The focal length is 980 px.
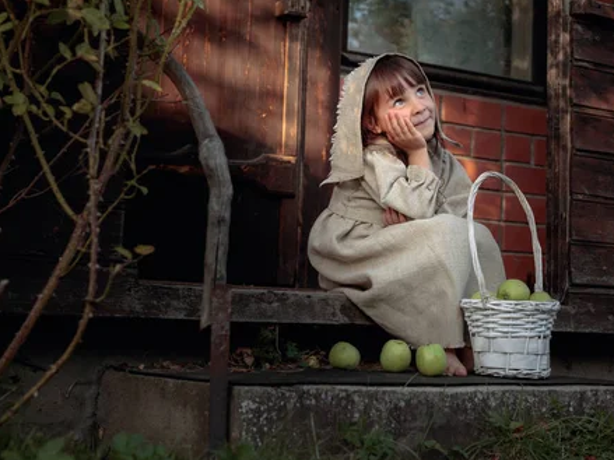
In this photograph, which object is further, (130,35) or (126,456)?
(130,35)

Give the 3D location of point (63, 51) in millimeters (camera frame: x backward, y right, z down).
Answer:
(-2584, -641, -472)

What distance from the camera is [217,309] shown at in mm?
2805

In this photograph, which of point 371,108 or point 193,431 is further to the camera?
point 371,108

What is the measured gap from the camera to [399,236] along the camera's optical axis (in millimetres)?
3611

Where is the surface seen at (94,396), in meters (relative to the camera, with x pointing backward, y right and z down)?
(-3.52, -0.76, 0.59)

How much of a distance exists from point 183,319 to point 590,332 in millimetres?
1927

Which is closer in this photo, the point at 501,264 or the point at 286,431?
the point at 286,431

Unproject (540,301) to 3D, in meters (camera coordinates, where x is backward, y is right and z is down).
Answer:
(-3.44, 0.82, 0.25)

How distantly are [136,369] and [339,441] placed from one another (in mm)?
863

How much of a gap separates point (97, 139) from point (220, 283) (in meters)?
0.54

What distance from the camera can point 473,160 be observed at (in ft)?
17.0

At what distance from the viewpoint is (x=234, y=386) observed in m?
2.82

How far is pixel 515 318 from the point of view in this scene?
3.34 m

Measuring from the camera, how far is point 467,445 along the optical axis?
310cm

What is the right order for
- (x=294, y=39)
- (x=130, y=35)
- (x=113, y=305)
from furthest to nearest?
(x=294, y=39), (x=113, y=305), (x=130, y=35)

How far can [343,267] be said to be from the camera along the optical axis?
378 cm

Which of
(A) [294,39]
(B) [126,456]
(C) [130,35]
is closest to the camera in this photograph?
(B) [126,456]

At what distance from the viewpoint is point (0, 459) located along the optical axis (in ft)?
8.24

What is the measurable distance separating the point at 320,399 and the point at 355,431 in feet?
0.45

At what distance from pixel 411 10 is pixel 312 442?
3.18 meters

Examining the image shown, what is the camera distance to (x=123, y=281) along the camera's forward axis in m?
3.44

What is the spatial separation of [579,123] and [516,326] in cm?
146
